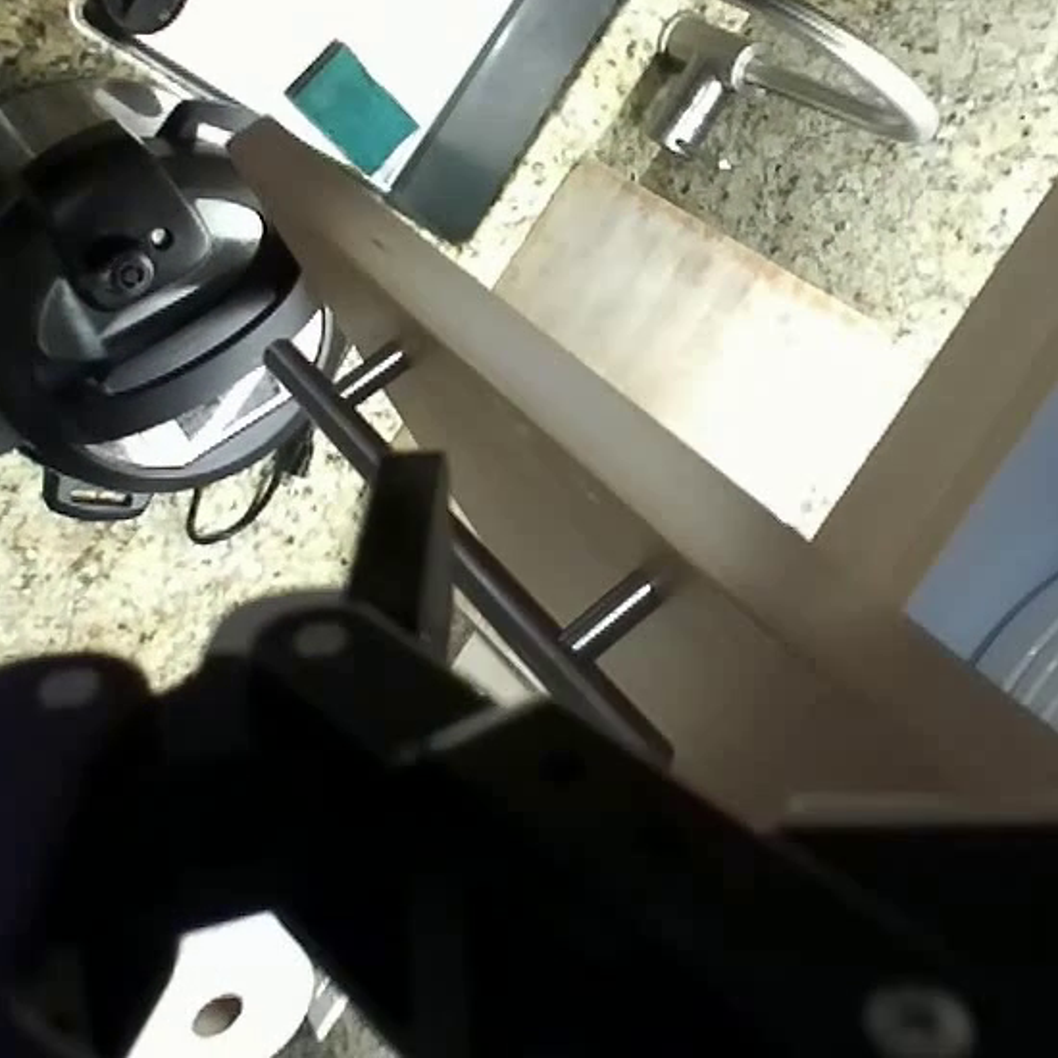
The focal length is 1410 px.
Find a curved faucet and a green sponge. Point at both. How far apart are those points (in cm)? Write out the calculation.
Curved faucet: pixel (818, 25), depth ≈ 91.6 cm
Green sponge: pixel (351, 112), depth ≈ 126.3 cm
Difference in the image plane ≈ 35.9 cm
Depth difference = 126.3 − 91.6 = 34.7 cm
Distance = √(difference in the image plane² + depth difference²) = √(35.9² + 34.7²) = 49.9 cm
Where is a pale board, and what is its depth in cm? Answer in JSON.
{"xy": [703, 337], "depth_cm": 110.2}
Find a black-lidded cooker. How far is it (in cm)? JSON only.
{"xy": [110, 337], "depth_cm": 81.0}
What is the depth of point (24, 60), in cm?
96.0
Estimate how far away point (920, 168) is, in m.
1.089
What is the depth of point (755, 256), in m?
1.097
